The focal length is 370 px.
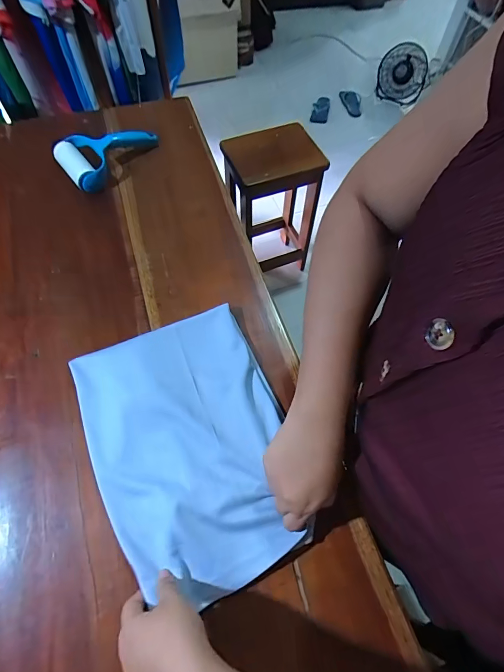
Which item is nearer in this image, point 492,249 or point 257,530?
point 492,249

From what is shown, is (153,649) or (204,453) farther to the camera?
(204,453)

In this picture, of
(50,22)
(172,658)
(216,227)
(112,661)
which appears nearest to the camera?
(172,658)

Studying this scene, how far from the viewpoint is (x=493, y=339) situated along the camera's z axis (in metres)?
0.18

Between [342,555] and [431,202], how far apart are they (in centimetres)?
37.5

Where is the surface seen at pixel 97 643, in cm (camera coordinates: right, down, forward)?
(-15.4, 30.6, 36.6)

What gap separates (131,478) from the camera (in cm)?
42.9

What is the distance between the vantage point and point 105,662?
1.174ft

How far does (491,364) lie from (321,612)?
349 mm

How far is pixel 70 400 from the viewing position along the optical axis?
499mm

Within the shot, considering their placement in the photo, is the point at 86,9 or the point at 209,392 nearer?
the point at 209,392

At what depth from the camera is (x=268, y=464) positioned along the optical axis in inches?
14.93

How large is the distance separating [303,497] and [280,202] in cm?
151.3

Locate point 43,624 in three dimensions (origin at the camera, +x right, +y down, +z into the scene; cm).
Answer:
(-21.4, 29.5, 37.6)

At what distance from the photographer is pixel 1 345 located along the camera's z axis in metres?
0.53

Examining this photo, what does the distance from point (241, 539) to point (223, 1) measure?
2761 millimetres

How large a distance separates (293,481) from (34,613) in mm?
304

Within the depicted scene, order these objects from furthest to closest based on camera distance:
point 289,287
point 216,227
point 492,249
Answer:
point 289,287, point 216,227, point 492,249

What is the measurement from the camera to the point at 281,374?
51.2 cm

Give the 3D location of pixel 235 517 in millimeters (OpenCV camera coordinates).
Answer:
(-19, 204, 413)

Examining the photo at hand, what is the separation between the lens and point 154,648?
302 mm

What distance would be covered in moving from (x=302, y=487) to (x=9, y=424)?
15.16 inches

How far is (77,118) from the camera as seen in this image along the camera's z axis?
2.601 feet
